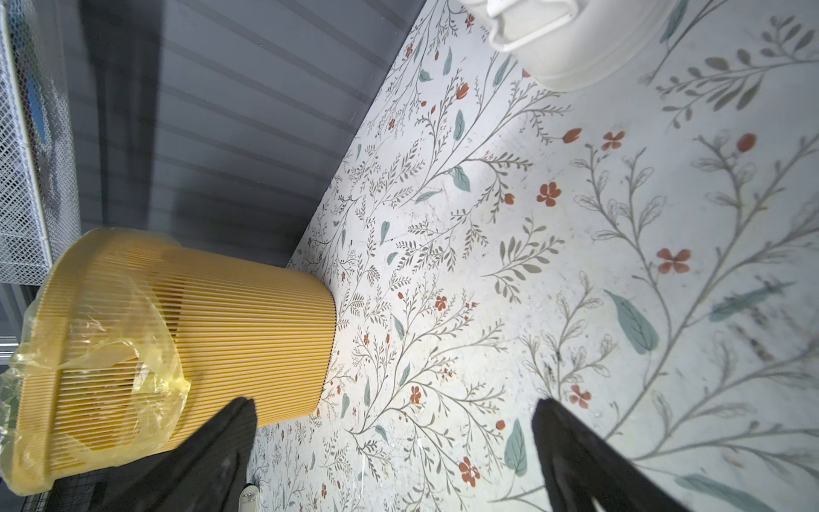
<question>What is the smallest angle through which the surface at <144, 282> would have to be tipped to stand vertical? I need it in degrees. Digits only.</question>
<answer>14</answer>
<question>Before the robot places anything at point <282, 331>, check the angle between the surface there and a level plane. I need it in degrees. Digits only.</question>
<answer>86</answer>
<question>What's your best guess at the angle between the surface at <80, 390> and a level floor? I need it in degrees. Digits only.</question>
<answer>86</answer>
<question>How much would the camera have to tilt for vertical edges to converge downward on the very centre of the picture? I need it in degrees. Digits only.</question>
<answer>52</answer>
